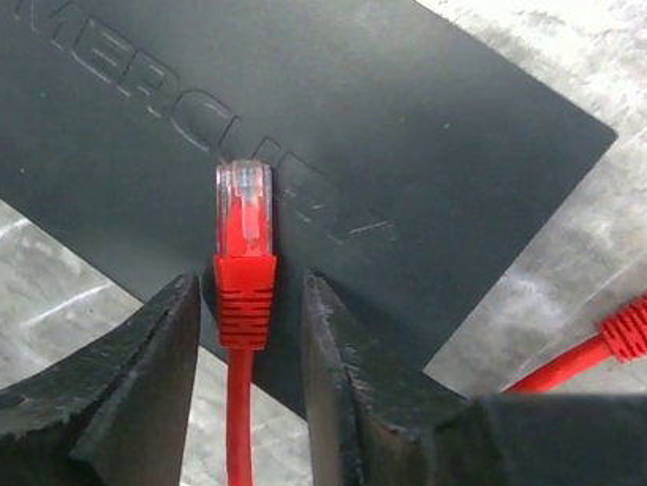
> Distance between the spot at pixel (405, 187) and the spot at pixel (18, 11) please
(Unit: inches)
~4.1 in.
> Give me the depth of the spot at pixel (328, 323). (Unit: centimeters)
~11.1 cm.
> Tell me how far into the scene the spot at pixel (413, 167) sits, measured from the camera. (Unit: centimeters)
~14.3 cm.
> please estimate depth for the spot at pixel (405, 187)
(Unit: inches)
~5.7 in.
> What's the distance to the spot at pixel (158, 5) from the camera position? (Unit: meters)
~0.141 m.
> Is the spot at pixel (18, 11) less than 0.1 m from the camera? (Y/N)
N.
